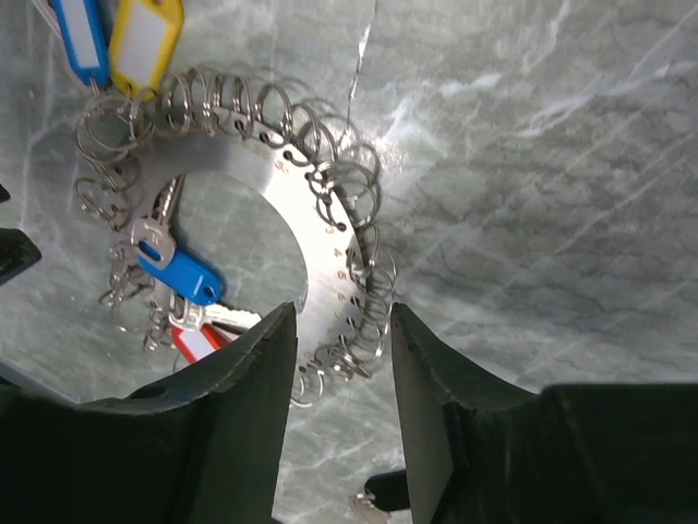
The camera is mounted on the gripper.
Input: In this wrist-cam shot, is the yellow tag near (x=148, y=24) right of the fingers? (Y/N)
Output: N
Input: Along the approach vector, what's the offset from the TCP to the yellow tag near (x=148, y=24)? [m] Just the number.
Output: 0.089
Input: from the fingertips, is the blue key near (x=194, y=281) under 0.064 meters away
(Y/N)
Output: N
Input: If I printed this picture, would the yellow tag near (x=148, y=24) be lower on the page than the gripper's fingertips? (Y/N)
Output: N
